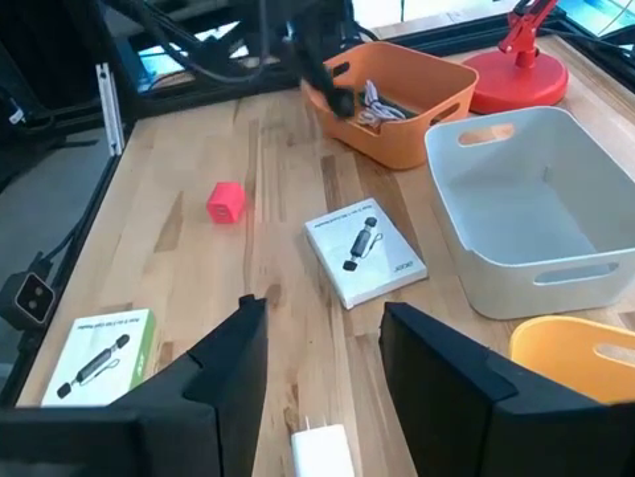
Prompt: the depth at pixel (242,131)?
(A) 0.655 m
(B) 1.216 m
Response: A

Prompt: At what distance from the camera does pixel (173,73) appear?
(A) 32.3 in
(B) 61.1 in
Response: A

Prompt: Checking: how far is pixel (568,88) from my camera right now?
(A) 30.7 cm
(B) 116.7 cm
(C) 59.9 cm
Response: C

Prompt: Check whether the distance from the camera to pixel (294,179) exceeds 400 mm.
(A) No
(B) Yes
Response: B

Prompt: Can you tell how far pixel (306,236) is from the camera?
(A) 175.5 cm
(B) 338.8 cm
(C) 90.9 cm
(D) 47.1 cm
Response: D

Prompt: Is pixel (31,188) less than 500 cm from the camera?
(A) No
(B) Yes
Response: B

